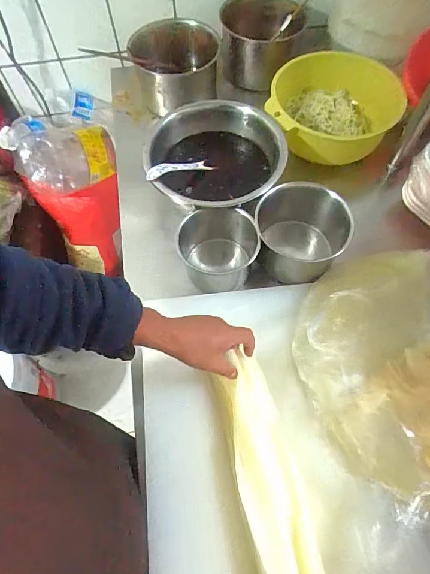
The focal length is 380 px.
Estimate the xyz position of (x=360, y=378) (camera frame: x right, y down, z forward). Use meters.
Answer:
(0.217, 0.137, 0.564)

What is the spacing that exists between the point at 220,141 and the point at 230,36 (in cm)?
29.8

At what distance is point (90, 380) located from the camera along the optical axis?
4.781 ft

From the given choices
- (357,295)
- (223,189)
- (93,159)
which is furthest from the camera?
(93,159)

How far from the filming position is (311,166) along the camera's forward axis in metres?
0.812

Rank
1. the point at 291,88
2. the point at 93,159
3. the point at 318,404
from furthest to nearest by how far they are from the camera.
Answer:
the point at 93,159, the point at 291,88, the point at 318,404

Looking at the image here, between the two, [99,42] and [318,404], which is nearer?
[318,404]

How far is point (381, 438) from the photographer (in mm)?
505

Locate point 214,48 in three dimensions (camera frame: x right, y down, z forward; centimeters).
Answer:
(-0.2, -57.4, 90.9)

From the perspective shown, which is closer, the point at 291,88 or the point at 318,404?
the point at 318,404

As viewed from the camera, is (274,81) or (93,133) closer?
(274,81)

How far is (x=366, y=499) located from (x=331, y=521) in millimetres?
54

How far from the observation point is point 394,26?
84.9cm

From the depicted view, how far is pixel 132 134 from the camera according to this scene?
0.983 m

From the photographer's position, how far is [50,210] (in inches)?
44.17

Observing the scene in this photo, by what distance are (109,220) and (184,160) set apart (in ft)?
1.588

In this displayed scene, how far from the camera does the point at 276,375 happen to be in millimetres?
609

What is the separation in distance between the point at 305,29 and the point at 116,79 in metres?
0.493

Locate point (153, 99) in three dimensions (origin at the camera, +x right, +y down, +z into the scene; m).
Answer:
(-0.141, -0.426, 0.860)

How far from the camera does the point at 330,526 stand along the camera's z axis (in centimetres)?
48.4

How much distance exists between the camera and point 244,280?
687 mm

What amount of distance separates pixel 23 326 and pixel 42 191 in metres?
0.812

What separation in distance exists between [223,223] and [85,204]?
0.595 meters
